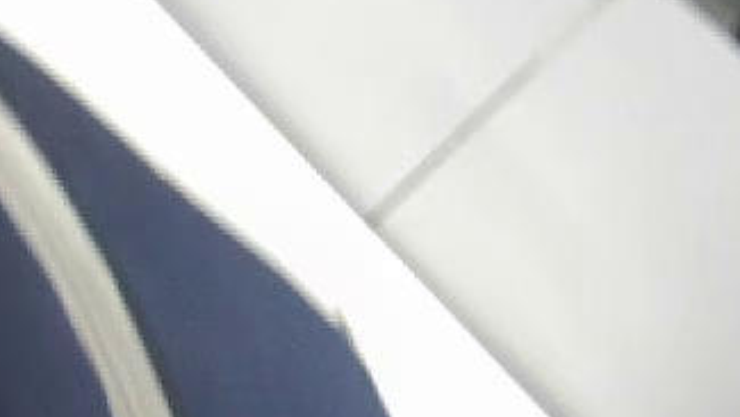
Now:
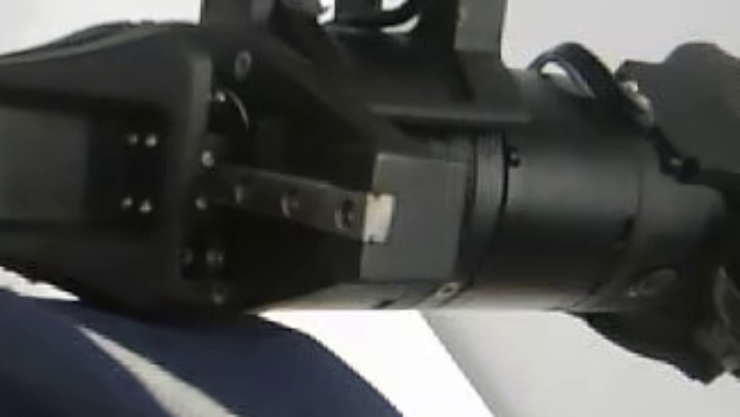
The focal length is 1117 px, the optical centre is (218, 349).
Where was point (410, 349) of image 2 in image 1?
[180, 49]
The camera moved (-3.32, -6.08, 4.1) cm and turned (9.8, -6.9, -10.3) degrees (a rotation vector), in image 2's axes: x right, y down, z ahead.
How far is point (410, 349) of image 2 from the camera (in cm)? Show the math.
Same point in image 1: (180, 49)
Lens distortion: small
Corrected for the turn = (180, 49) rotated by (-9.8, 6.9, 10.3) degrees = (350, 255)
Disparity in y = 255 - 349 = -94 px
Pixels from centre = 255 - 349 = -94 px
Depth = (focal length · move down - pixels from centre · move ahead) / disparity = (1117 · (-6.08) - (-94) · 4.1) / (-94) = (-6791.36 - (-385.4)) / (-94) = -6405.96 / (-94) = 68.1 cm
